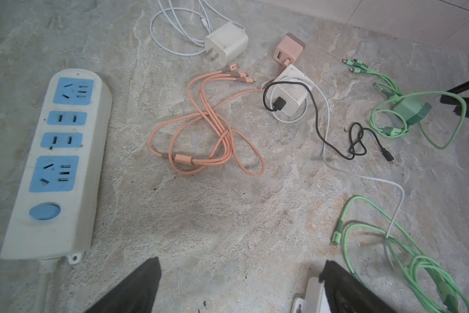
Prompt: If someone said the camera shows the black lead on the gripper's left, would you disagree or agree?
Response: Disagree.

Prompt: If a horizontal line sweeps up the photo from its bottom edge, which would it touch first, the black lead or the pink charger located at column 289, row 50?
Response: The black lead.

